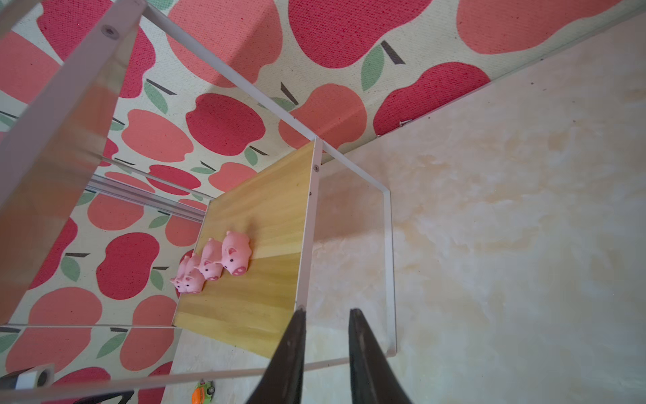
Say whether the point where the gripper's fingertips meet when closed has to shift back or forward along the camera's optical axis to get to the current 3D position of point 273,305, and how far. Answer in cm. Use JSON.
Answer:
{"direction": "forward", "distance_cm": 10.8}

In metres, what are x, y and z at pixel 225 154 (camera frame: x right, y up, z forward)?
(-0.245, 0.087, 0.548)

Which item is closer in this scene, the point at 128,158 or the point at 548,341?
the point at 548,341

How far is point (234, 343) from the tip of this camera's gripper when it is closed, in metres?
0.181

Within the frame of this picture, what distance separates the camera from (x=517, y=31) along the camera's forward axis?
27.6cm

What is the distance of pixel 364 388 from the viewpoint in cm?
6.3

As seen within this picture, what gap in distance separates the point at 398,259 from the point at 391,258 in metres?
0.010

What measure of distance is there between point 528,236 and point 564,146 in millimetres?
95

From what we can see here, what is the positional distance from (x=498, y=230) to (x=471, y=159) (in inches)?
3.58

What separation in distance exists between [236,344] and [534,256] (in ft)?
0.985

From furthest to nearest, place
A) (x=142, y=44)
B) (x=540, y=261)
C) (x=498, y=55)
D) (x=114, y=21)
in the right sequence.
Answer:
(x=142, y=44), (x=498, y=55), (x=540, y=261), (x=114, y=21)

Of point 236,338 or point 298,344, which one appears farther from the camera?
point 236,338

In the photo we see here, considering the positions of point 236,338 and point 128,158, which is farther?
point 128,158

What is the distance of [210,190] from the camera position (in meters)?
0.717

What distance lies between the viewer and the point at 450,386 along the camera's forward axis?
225mm

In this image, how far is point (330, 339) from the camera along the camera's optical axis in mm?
337

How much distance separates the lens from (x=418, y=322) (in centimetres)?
26.5

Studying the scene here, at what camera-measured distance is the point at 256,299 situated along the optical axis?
224mm

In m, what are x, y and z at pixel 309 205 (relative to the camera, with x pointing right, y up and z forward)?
(-0.017, -0.012, 0.221)

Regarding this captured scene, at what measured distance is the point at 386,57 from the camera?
0.319 meters

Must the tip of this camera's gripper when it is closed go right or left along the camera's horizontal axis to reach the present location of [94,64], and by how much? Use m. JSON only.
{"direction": "left", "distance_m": 0.128}

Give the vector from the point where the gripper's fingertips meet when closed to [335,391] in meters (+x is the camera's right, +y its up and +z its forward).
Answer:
(0.014, -0.200, 0.209)

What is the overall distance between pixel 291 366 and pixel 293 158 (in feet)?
0.745

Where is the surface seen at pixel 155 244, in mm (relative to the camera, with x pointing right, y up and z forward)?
(-578, -164, 762)

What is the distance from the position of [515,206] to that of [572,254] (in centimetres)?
5.8

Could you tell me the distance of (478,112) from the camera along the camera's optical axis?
30.3 cm

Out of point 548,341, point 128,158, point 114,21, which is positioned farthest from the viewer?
point 128,158
